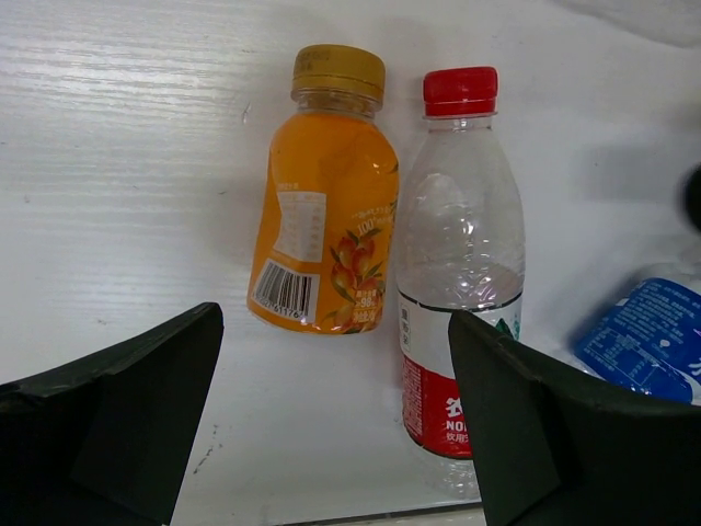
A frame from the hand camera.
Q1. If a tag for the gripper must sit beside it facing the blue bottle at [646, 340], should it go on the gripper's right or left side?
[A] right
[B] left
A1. [A]

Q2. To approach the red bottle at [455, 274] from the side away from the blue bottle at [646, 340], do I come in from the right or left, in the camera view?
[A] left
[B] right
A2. [A]

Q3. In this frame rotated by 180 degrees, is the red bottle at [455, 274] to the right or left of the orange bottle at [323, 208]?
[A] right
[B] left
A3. [B]

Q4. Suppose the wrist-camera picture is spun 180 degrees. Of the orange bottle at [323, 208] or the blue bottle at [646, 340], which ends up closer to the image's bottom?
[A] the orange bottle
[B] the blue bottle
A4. [A]

